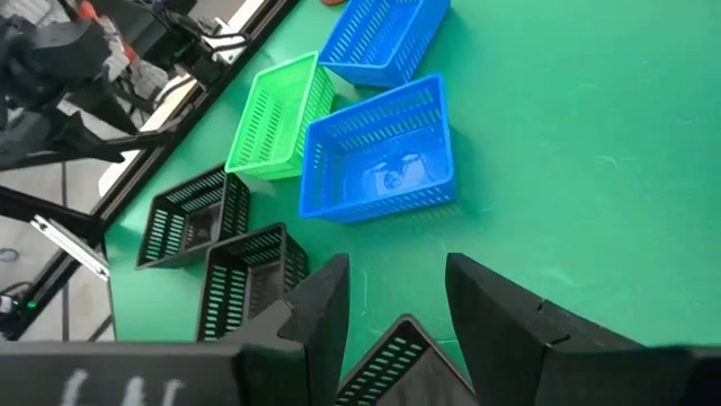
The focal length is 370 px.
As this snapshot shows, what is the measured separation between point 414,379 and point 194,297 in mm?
318

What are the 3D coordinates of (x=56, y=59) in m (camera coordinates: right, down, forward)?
(-0.273, -0.131, 0.323)

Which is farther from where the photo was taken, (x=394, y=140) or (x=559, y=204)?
(x=394, y=140)

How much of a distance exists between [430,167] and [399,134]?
2.23 inches

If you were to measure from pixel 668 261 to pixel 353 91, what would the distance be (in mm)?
360

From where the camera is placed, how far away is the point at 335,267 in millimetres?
92

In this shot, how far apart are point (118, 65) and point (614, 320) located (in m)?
2.85

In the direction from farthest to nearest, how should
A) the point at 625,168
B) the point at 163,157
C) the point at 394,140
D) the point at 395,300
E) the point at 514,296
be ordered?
the point at 163,157 → the point at 394,140 → the point at 395,300 → the point at 625,168 → the point at 514,296

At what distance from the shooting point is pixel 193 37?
57.2 centimetres

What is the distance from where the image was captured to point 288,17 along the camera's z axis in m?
0.63

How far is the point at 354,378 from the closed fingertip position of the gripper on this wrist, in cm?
19.0

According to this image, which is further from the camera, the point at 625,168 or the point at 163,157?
the point at 163,157

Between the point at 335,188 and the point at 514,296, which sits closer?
the point at 514,296

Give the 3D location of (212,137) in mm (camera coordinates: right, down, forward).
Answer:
(-251, -115, 608)

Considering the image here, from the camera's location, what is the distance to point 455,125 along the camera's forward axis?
1.196 feet

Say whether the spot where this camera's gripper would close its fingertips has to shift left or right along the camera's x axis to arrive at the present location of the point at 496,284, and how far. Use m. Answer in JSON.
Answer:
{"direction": "right", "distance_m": 0.019}

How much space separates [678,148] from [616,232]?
0.07 metres

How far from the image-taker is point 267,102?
498 mm

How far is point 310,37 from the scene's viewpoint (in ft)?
1.86

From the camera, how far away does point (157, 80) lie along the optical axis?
255.0 centimetres

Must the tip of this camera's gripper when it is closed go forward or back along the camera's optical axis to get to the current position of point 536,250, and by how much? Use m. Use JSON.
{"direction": "forward", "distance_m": 0.172}

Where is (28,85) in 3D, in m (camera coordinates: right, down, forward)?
(-0.301, -0.109, 0.327)

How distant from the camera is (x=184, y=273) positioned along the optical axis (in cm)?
50.0

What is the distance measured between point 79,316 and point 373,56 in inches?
107.44

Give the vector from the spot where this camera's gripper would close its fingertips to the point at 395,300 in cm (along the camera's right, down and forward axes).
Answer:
(1.9, 6.5, 21.6)

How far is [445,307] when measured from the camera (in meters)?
0.30

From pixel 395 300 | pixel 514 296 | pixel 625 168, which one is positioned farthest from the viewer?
pixel 395 300
